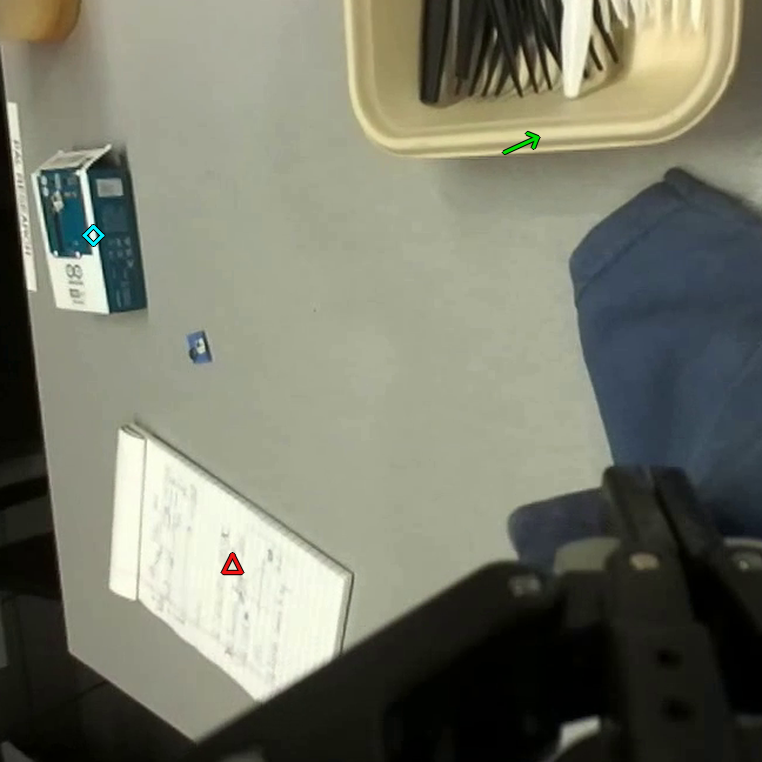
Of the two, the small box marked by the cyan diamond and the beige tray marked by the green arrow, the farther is the small box.
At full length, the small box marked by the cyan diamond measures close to 9.7 centimetres.
